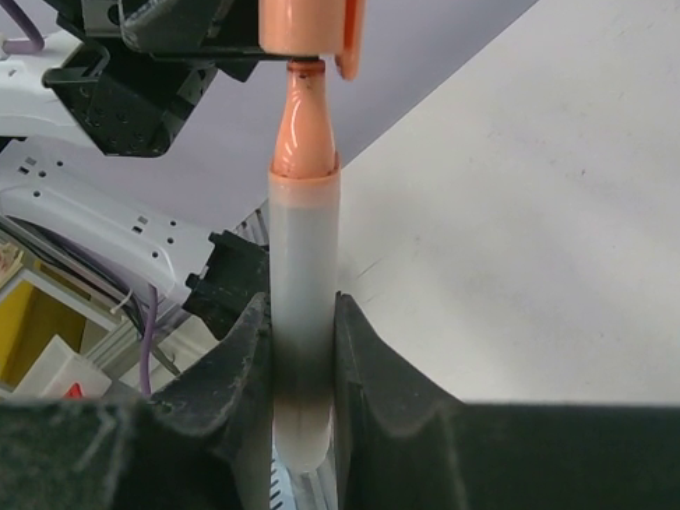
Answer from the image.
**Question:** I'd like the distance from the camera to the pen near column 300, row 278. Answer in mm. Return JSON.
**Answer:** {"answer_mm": 112}

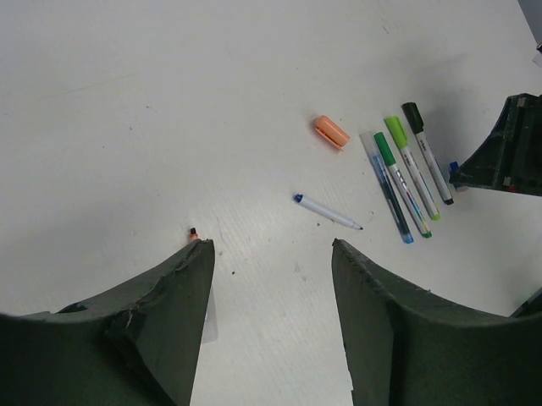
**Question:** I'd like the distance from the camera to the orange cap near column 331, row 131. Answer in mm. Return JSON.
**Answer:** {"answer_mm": 360}

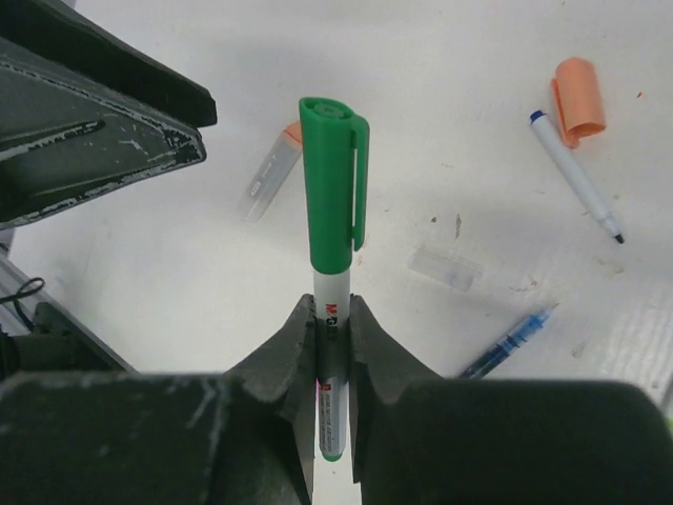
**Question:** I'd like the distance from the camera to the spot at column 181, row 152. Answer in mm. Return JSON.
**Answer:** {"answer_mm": 154}

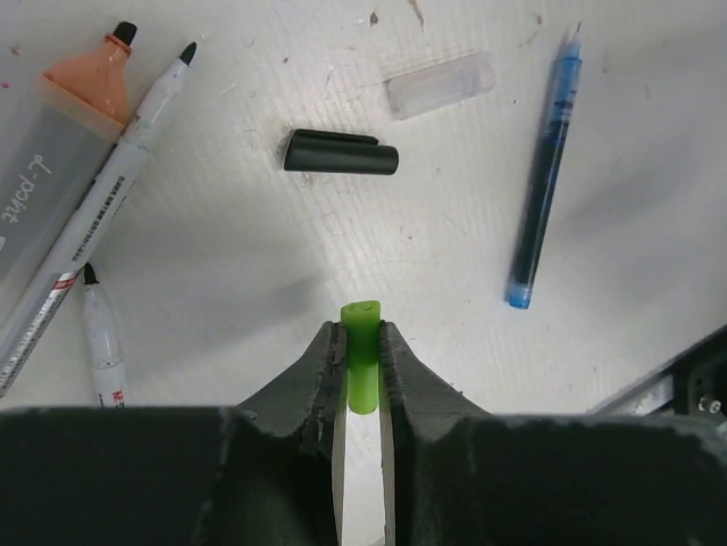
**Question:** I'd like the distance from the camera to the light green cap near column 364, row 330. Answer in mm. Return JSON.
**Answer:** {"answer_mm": 138}

